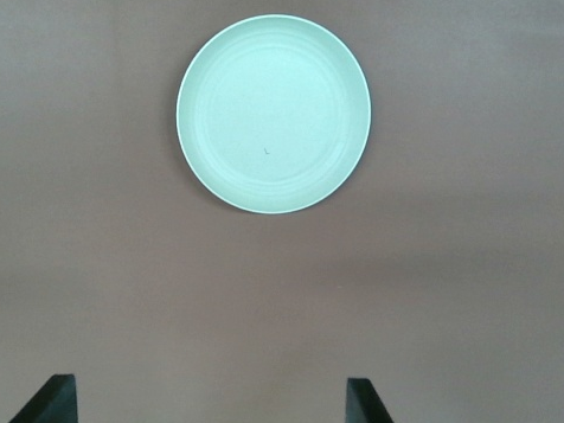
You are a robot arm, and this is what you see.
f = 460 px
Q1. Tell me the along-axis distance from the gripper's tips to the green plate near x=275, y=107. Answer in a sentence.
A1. The axial distance from the jaws to the green plate near x=275, y=107 is 398mm.

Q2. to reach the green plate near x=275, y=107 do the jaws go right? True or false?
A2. True.

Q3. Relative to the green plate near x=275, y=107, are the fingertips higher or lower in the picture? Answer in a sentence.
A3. The fingertips are lower in the picture.

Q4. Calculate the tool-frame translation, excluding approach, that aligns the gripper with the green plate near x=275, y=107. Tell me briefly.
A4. Move 49mm right and 149mm up.

